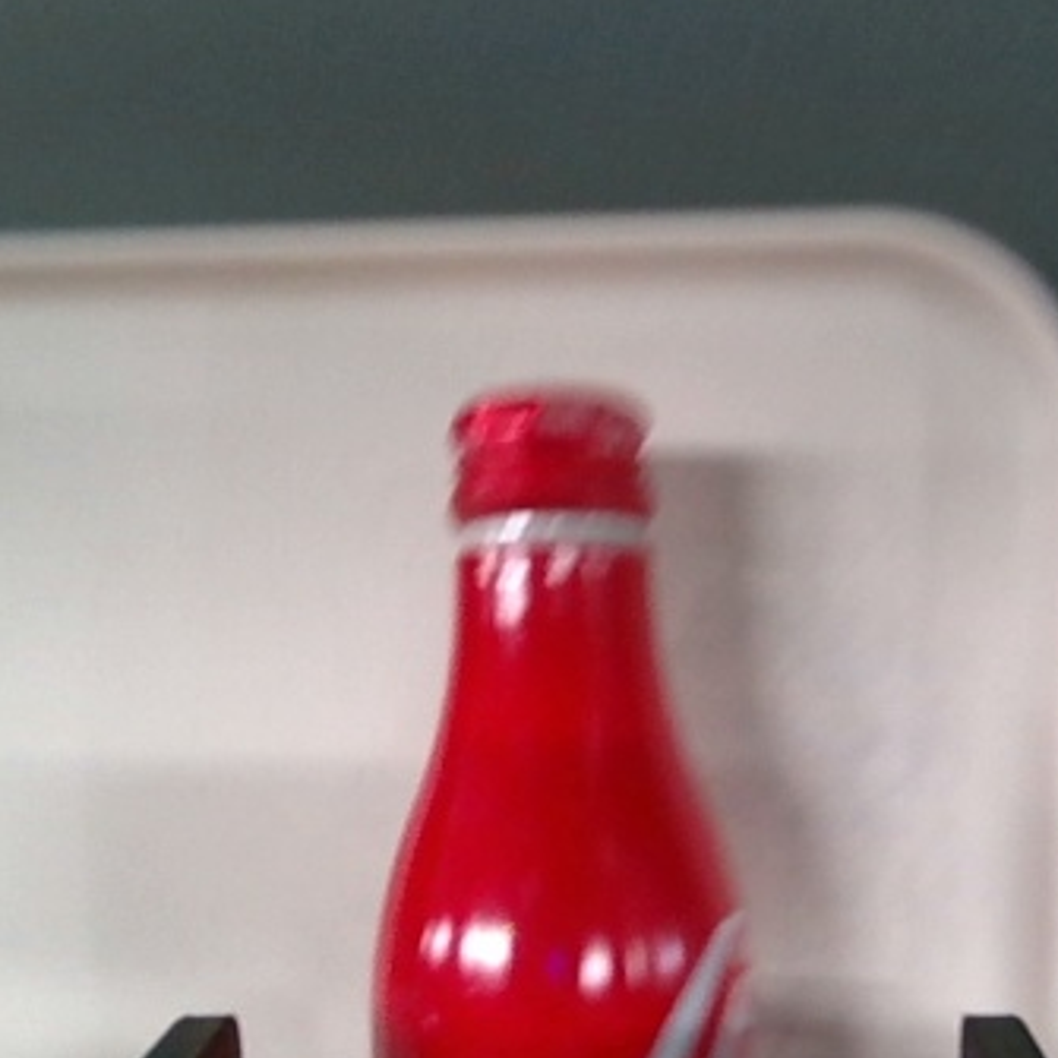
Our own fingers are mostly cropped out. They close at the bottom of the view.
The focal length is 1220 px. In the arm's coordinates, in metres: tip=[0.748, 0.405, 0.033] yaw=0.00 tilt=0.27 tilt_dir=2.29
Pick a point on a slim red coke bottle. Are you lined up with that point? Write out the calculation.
Slim red coke bottle: at (560, 939)
Going straight down, the gripper lands at: (602, 1023)
Error right in the picture ≈ -0.006 m
Error up in the picture ≈ 0.011 m
Picture right, in the arm's axes = (cos(yaw), sin(yaw)) = (cos(0.00), sin(0.00)) = (1.000, 0.000)
Picture up, in the arm's axes = (-sin(yaw), cos(yaw)) = (0.000, 1.000)
Move = error right × picture right + error up × picture up = -0.006 × (1.000, 0.000) + 0.011 × (0.000, 1.000) = (-0.006, 0.011) m
Goal = tip + move = (0.748, 0.405) + (-0.006, 0.011) = (0.742, 0.416) m
Distance to move = √((-0.006)² + 0.011²) = 0.013 m
Lined up (within 0.02 m)? 0.013 < 0.02, so yes
